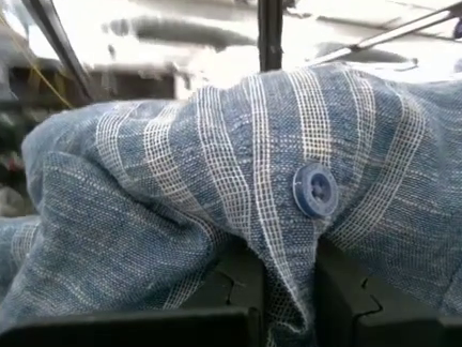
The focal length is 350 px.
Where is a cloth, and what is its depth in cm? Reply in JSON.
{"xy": [456, 160], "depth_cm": 10.6}
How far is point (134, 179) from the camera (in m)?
0.09
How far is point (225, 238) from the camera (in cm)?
8.8
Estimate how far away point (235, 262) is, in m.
0.08
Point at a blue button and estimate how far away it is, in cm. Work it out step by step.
Pixel: (316, 187)
Opposite edges: (316, 163), (316, 217)
Size in pixels = 217 − 163 = 54 px
Actual size ≈ 1.3 cm
Depth = focal length × actual size / size in pixels = 350 × 1.3 / 54 = 8.4 cm
